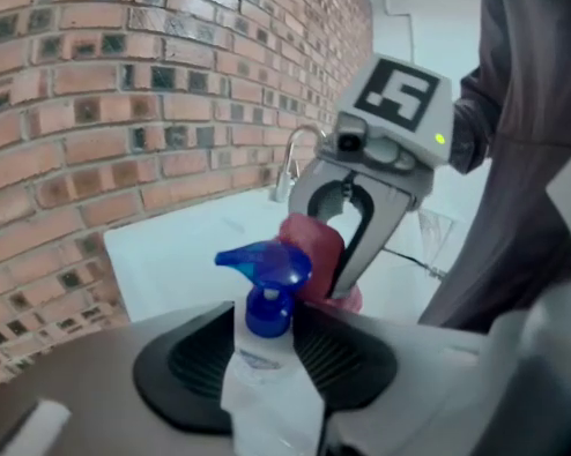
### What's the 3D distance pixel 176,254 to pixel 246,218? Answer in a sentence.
It's about 20.7 centimeters.

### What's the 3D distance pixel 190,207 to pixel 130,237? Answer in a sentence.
It's about 16.0 centimeters.

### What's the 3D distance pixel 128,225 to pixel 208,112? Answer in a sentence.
It's about 31.1 centimeters.

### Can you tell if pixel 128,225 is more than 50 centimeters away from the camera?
no

